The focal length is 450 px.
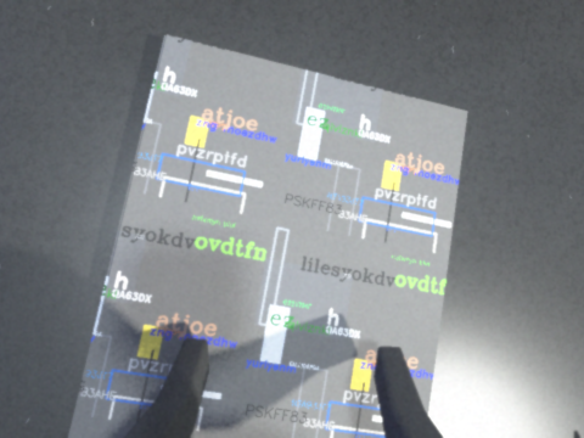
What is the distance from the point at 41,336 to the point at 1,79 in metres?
0.094

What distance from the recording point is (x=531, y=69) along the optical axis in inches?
8.04

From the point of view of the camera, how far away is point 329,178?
16.8cm

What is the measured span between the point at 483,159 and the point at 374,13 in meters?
0.079

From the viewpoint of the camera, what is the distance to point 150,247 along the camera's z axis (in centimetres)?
15.5

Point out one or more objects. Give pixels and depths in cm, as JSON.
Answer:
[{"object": "book", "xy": [274, 248], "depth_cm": 16.2}]

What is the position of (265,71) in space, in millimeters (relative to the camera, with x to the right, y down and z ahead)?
(-10, -56, 169)

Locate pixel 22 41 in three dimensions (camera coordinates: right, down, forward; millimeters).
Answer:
(-101, -66, 168)

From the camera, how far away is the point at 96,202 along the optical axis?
6.54 inches

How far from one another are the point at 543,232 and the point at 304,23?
0.447ft

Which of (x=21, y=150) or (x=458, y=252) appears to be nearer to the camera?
(x=21, y=150)

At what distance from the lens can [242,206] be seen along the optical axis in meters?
0.162

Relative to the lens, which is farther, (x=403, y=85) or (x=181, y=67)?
(x=403, y=85)

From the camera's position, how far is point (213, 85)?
0.165 metres

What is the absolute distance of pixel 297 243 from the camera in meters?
0.164

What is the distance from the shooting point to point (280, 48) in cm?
18.5

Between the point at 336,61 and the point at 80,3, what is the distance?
0.336ft
